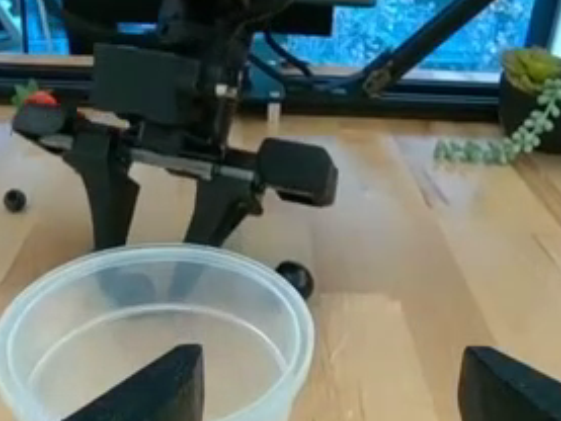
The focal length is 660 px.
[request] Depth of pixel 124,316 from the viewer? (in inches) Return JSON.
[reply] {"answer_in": 10.3}
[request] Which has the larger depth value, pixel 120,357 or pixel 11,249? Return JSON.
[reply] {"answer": "pixel 11,249"}
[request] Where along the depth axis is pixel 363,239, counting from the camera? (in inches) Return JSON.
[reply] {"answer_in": 17.8}
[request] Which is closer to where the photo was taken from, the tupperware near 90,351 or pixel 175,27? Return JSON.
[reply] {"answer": "tupperware near 90,351"}
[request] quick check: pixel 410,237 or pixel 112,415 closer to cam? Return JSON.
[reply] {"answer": "pixel 112,415"}
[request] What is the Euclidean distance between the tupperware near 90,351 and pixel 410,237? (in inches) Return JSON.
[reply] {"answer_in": 10.5}
